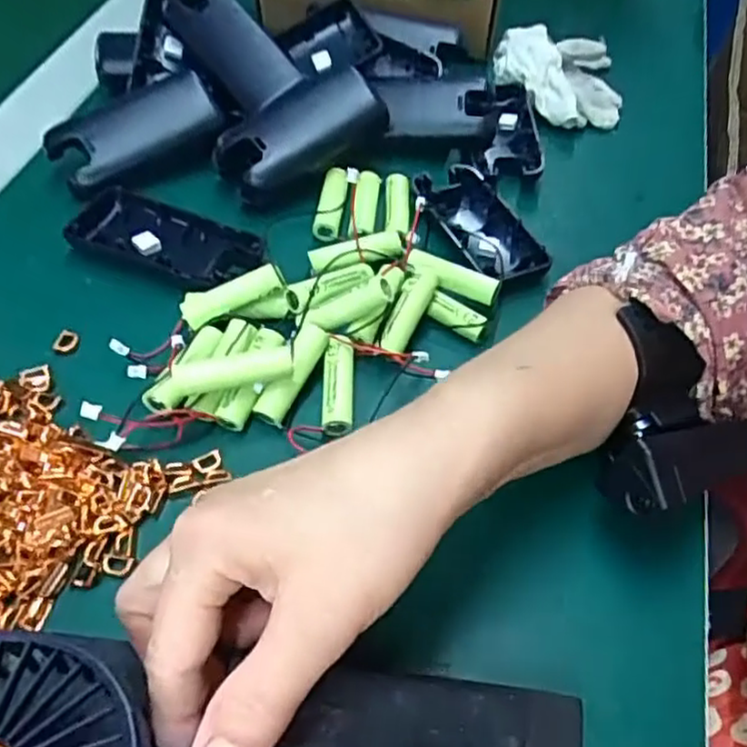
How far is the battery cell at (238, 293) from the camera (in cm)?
34.6
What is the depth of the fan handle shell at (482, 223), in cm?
39.3
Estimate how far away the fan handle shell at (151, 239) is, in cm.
36.6
